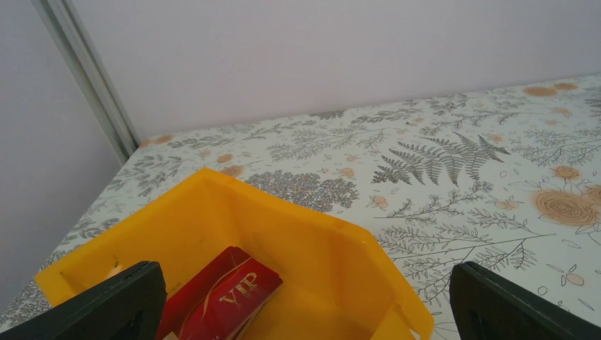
How far apart, point to point, are the point at (425, 233) and the red card at (229, 293), in centimeters? Roughly is fine. Return JSON.
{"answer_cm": 16}
Say the depth of the red card at (229, 293). I need it in centimeters. Roughly is fine. Return JSON.
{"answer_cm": 21}
Work out how far the point at (221, 144) is from the point at (354, 256). I need it in centimeters. Roughly is fine. Return JSON.
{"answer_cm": 32}
What depth does the camera see the point at (221, 144) at, in centimeters? Roughly is fine. Return JSON.
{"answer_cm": 44}
